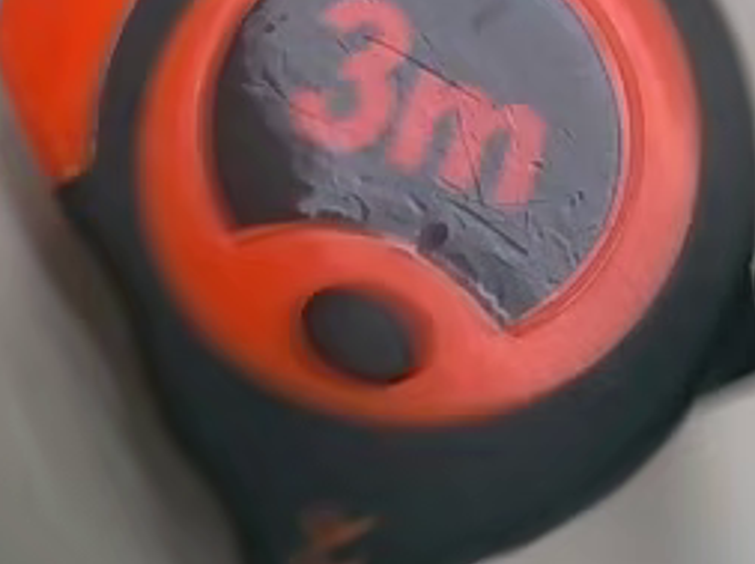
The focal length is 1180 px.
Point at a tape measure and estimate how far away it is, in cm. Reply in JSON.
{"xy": [386, 108], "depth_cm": 8.9}
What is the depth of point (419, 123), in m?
0.09
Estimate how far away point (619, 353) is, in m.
0.09
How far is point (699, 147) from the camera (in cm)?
9.5
